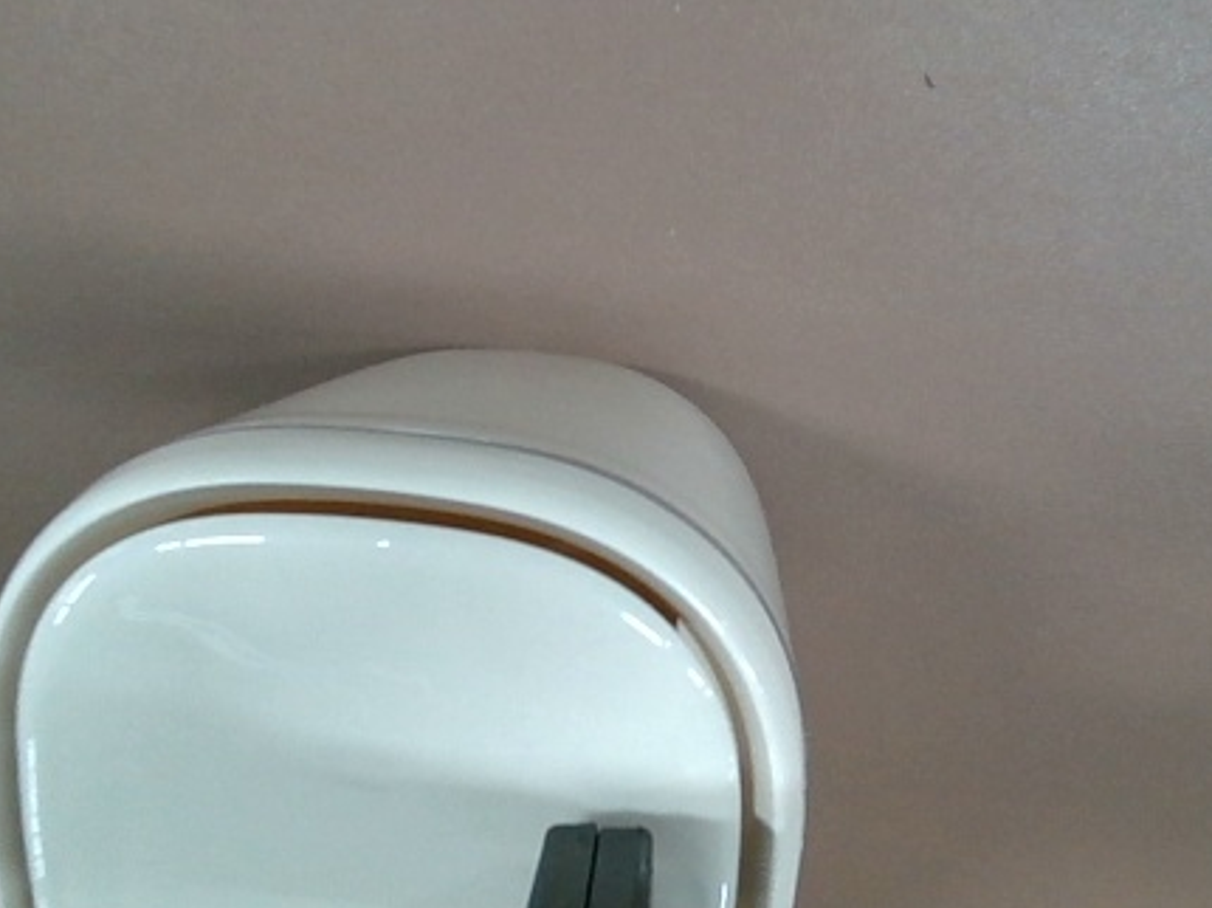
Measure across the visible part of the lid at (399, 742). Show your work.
Real size ≈ 10.4 cm
Endpoints: (20, 813), (721, 683)
Apparent size = √((721 − 20)² + (813 − 683)²) = 713 px
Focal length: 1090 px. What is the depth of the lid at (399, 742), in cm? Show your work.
Depth = focal length × real size ÷ apparent size = 1090 × 10.4 ÷ 713 = 15.9 cm
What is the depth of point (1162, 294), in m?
0.261
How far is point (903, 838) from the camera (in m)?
0.306
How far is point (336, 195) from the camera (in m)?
0.265
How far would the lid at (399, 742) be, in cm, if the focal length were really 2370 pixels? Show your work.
Depth = focal length × real size ÷ apparent size = 2370 × 10.4 ÷ 713 = 34.6 cm
